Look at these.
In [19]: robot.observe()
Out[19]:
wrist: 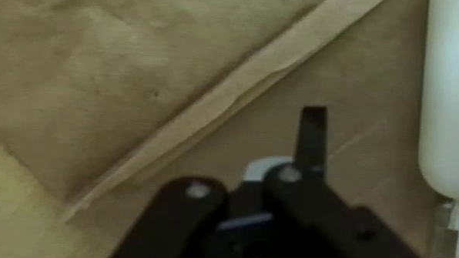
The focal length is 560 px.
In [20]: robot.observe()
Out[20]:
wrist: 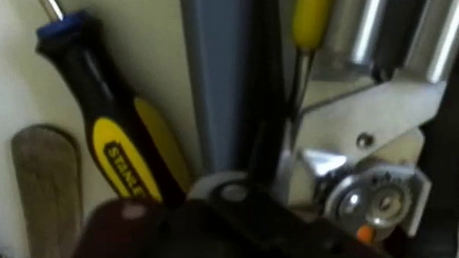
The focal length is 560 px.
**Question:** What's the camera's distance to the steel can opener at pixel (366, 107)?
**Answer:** 177 mm

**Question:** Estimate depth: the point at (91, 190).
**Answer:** 272 mm

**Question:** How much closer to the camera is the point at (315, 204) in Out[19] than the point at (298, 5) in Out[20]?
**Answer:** 66 mm

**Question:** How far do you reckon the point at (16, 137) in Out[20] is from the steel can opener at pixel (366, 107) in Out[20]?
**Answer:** 157 mm

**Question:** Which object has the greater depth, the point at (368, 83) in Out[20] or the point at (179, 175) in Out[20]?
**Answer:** the point at (179, 175) in Out[20]

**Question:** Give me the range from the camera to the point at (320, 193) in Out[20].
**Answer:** 189 mm

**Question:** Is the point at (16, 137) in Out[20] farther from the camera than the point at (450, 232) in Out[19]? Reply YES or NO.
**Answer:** YES

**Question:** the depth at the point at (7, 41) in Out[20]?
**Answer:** 244 mm

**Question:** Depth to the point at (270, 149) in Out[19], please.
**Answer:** 186 mm

